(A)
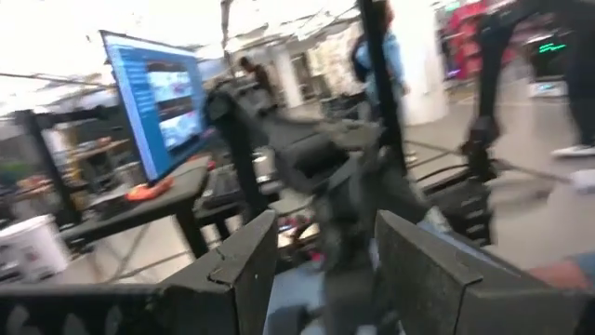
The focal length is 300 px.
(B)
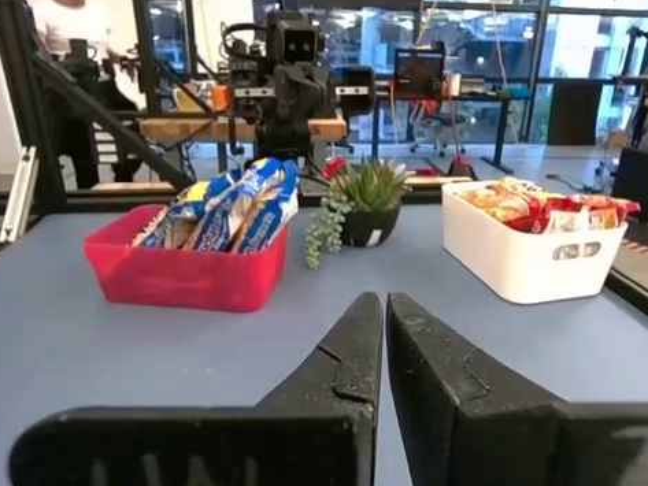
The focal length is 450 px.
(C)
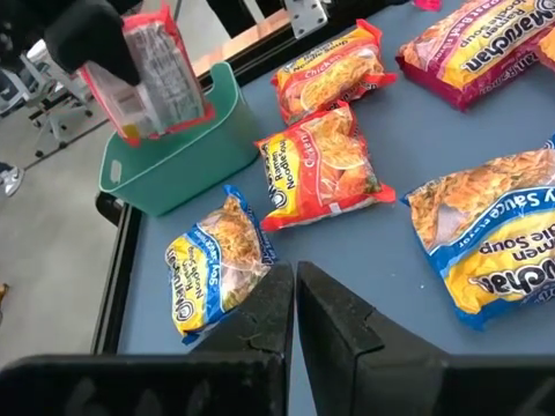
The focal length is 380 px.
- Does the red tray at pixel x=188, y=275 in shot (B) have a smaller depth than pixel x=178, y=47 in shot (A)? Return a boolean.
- true
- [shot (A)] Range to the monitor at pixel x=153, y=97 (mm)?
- about 944 mm
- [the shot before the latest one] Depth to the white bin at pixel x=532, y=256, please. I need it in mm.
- about 441 mm
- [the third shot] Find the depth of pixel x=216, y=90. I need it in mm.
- about 489 mm
